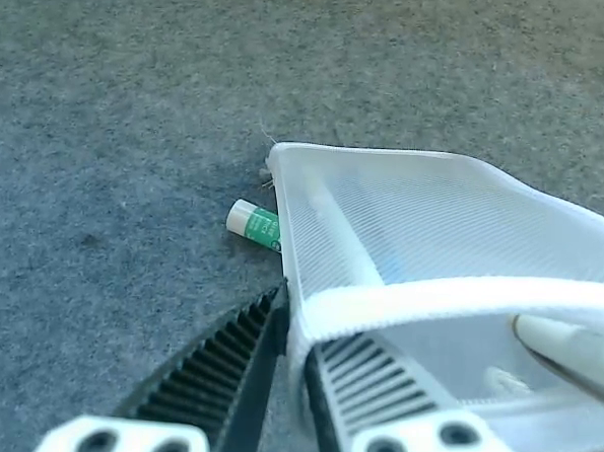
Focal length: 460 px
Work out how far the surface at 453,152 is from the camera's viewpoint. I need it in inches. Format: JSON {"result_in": 12.6}
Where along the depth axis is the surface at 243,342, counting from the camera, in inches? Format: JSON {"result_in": 4.4}
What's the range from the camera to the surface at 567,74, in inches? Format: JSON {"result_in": 14.3}
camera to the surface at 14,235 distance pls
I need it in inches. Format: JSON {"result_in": 10.8}
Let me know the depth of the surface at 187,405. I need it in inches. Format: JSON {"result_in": 3.5}
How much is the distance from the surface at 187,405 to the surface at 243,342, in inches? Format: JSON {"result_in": 1.0}
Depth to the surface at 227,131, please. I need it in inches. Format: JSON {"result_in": 12.6}
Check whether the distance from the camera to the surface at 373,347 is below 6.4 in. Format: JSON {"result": true}
